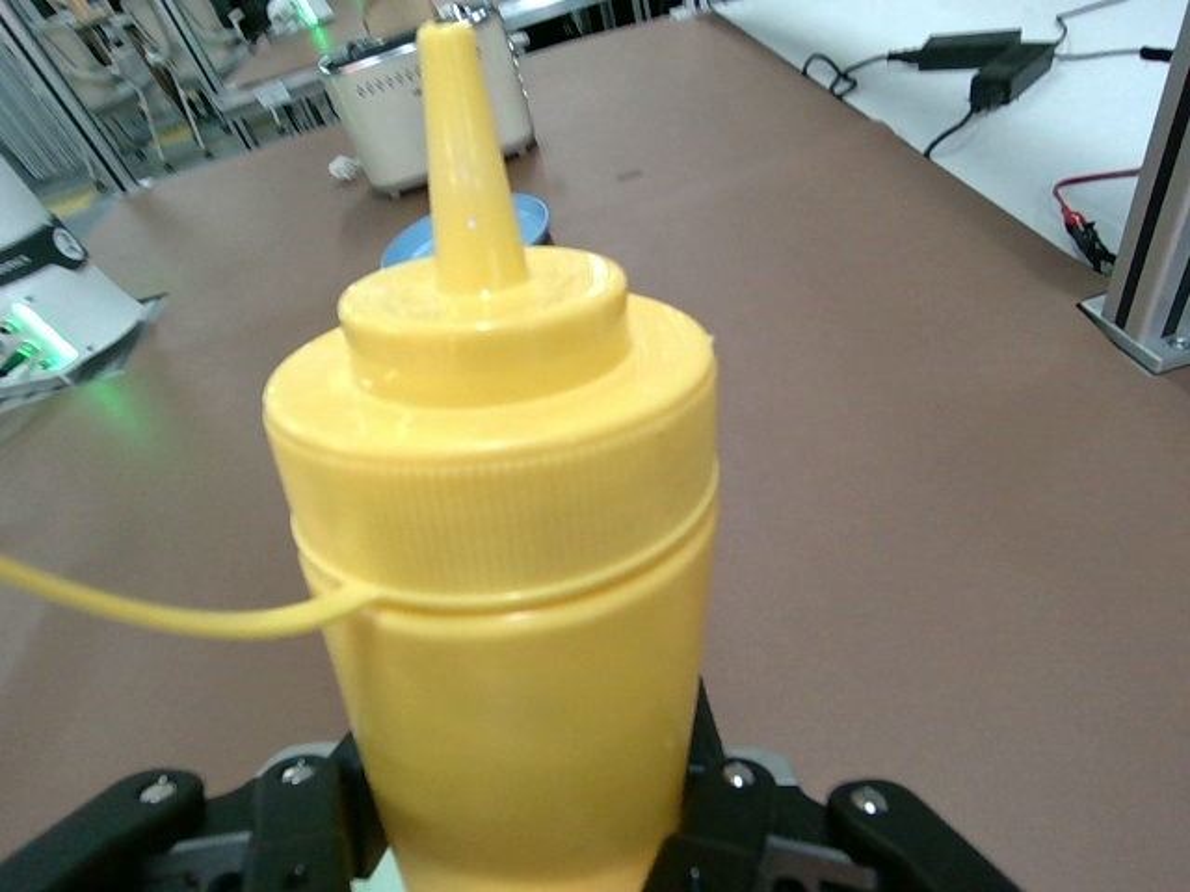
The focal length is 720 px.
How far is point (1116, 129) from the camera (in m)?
0.69
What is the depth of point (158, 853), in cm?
9.7
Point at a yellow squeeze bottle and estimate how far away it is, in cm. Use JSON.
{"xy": [493, 441], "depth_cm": 7.1}
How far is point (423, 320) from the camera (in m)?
0.08
